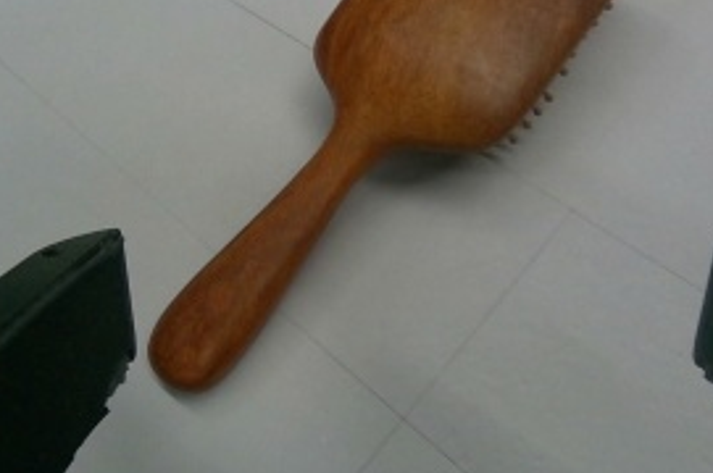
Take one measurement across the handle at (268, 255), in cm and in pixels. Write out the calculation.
Real size ≈ 10.0 cm
Edges: (163, 379), (367, 141)
Size in pixels = √((367 - 163)² + (379 - 141)²) = 313 px
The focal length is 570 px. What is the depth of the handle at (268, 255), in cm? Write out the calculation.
Distance from the camera = focal length · real size / size in pixels = 570 · 10.0 / 313 = 18.2 cm
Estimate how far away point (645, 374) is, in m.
0.175
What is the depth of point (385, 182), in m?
0.216
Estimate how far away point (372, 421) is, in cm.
17.9
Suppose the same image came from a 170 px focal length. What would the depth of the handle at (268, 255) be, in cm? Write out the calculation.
Distance from the camera = focal length · real size / size in pixels = 170 · 10.0 / 313 = 5.4 cm
